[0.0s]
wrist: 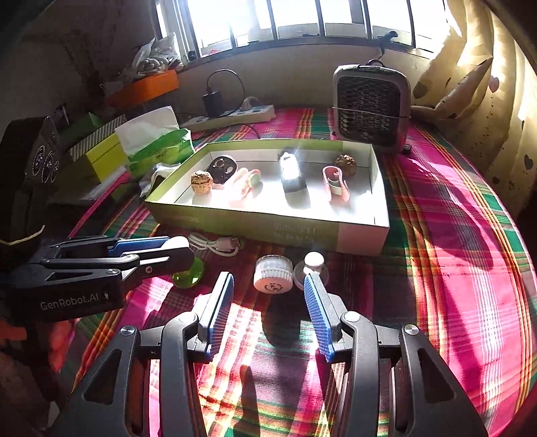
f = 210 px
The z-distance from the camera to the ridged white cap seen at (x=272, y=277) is 129 mm.
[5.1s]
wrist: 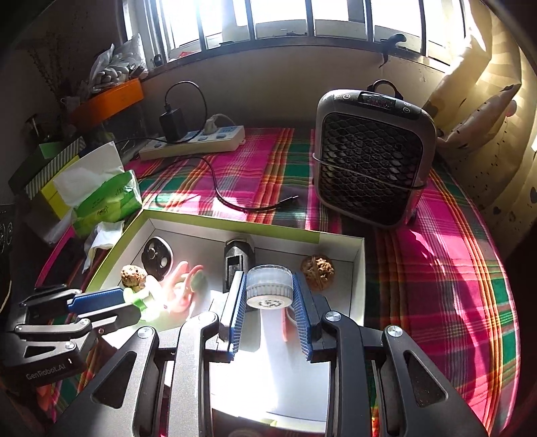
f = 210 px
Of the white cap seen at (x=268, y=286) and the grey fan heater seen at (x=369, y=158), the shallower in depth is the white cap.
